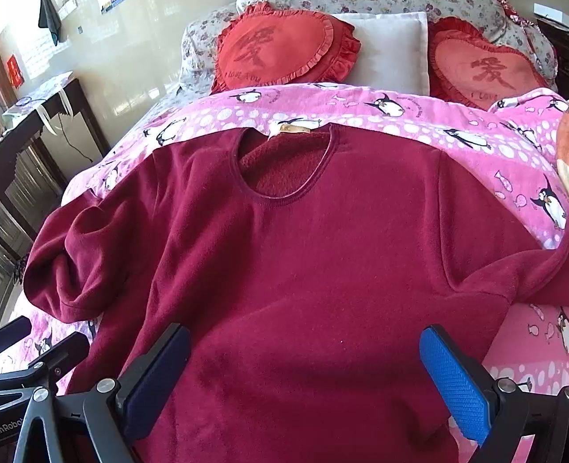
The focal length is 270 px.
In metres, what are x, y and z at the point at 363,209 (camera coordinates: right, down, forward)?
(0.064, -0.019, 0.216)

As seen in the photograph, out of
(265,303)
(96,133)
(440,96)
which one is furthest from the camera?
(96,133)

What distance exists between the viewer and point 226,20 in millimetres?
687

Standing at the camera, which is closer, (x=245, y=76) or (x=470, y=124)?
(x=470, y=124)

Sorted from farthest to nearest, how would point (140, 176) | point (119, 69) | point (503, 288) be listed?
point (119, 69), point (140, 176), point (503, 288)

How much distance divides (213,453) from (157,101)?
1.582m

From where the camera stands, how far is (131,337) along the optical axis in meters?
0.209

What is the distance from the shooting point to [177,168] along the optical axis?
0.287 m

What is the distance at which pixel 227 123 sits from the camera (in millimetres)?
326

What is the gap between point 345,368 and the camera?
15.1 cm

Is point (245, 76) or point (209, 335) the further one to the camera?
point (245, 76)

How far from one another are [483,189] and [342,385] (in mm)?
199

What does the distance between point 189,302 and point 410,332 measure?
171mm

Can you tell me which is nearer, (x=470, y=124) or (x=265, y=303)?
(x=265, y=303)

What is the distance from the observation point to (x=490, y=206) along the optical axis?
0.182 m

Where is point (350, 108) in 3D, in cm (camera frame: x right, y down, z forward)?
(8.2, -16.0, 31.9)

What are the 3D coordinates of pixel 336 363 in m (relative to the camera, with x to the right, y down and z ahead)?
(0.032, 0.082, 0.154)

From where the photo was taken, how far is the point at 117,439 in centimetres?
4.2

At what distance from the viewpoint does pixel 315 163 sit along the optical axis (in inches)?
9.75

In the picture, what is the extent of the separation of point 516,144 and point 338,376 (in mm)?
316

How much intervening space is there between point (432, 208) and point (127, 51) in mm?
1583

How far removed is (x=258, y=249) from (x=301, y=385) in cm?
11.9

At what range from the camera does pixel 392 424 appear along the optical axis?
126 millimetres
